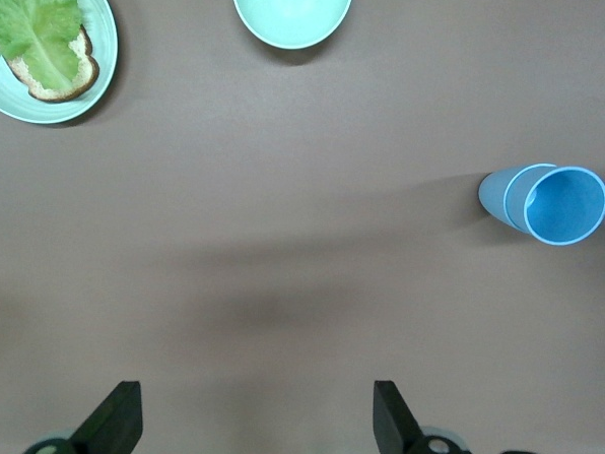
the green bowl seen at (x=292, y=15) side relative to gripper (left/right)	right
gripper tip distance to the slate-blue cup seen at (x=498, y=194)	42 centimetres
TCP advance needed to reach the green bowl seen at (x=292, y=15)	33 centimetres
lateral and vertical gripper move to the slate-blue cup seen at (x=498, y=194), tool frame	right by 27 centimetres and up by 9 centimetres
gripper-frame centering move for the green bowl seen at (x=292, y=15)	right by 2 centimetres and up by 30 centimetres
